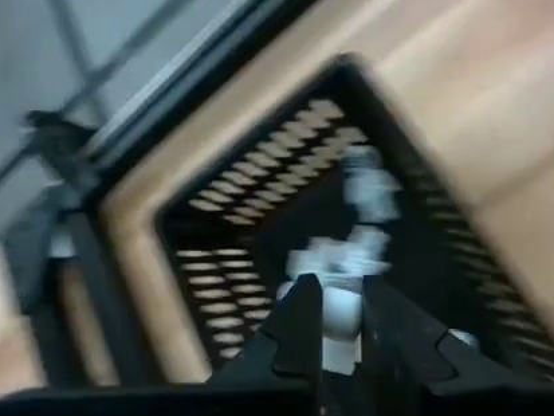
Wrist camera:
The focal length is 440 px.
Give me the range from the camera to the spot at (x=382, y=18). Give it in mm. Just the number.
216
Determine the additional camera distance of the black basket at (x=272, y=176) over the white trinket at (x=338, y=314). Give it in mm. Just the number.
97
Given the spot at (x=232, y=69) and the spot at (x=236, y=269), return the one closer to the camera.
spot at (x=236, y=269)
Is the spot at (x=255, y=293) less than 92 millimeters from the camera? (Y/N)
N
